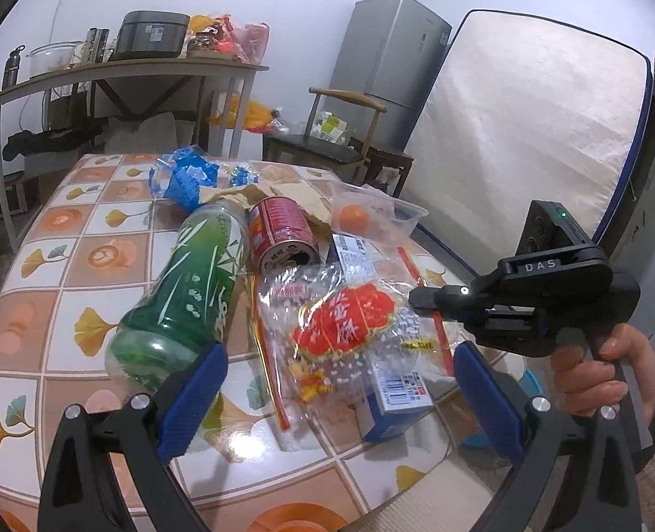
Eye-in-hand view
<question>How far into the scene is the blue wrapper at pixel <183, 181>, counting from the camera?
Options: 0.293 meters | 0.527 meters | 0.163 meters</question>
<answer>0.293 meters</answer>
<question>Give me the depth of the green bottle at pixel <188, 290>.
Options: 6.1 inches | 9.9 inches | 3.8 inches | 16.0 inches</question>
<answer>6.1 inches</answer>
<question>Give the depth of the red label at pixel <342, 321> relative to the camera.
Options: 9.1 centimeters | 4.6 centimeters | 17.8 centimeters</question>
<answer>17.8 centimeters</answer>
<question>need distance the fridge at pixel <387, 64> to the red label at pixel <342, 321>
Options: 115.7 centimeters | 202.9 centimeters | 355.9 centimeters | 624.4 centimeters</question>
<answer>202.9 centimeters</answer>
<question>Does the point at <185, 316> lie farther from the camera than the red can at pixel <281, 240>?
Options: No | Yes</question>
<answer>No</answer>
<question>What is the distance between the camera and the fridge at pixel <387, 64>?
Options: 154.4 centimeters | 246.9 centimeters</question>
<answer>154.4 centimeters</answer>
